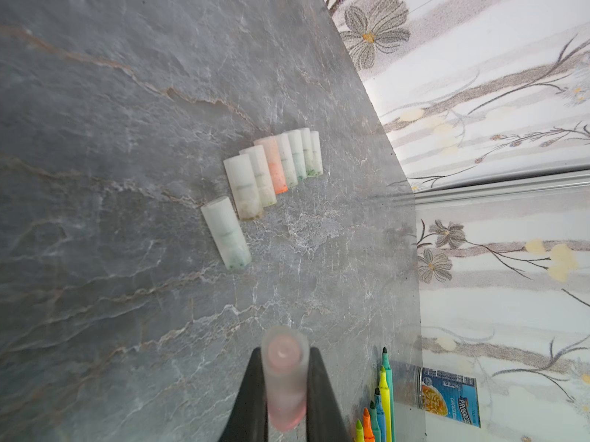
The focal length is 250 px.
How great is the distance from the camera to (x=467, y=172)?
726mm

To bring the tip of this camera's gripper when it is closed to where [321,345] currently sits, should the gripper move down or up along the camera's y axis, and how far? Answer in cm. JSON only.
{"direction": "down", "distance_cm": 5.5}

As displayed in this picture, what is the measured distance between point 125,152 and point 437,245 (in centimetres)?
87.4

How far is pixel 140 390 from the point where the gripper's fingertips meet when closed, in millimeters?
61

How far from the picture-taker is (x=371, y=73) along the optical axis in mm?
426

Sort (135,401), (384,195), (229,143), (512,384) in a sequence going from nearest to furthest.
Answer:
(135,401)
(229,143)
(384,195)
(512,384)

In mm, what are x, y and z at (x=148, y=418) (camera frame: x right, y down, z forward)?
(-61, 76, 101)

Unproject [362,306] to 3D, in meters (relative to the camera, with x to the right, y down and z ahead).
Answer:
(0.086, 0.102, 0.321)

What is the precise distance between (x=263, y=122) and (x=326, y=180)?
0.103 m

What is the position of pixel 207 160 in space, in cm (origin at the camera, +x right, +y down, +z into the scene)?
(-4.8, -3.1, 13.5)

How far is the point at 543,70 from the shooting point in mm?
419

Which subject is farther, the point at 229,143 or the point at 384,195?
the point at 384,195

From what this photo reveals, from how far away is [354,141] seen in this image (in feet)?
1.130

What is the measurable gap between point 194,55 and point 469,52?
17.59 inches

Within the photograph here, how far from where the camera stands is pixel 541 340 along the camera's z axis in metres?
0.626

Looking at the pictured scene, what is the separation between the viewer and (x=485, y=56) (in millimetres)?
399

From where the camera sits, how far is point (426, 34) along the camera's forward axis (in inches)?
14.45

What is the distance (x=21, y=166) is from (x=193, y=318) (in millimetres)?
85

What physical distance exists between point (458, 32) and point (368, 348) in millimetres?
437

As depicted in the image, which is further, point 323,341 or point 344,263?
point 344,263

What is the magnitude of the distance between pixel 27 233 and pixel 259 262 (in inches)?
4.35

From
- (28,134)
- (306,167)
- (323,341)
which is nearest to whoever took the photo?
(28,134)

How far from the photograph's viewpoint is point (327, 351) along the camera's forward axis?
0.764 ft

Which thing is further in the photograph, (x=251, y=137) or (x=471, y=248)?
(x=471, y=248)

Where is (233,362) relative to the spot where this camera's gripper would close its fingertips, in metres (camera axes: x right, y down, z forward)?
(-0.031, 0.025, 0.045)

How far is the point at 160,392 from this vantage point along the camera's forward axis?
0.346 feet

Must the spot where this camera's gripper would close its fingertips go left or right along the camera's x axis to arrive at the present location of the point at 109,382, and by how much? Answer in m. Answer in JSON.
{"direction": "left", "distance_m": 0.066}
